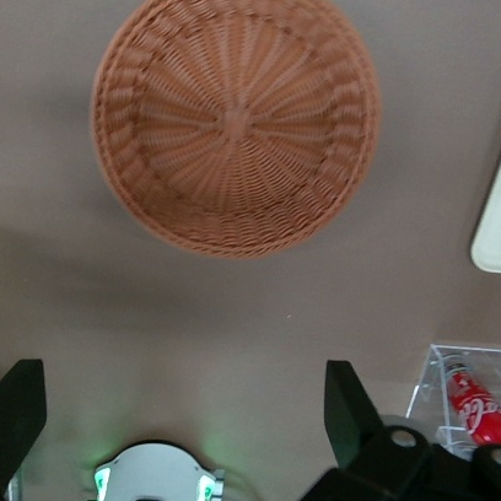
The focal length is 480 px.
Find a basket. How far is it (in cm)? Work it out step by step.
Location: (236, 98)
Edges: (133, 214), (338, 9)
Size in pixels = sqrt((338 - 133)**2 + (214 - 9)**2) = 290 px
Real size ~ 29.0 cm
Depth = focal length * real size / size in pixels = 480 * 29.0 / 290 = 48.0 cm
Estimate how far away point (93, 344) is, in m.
0.653
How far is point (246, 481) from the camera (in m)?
0.754
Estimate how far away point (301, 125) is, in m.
0.526
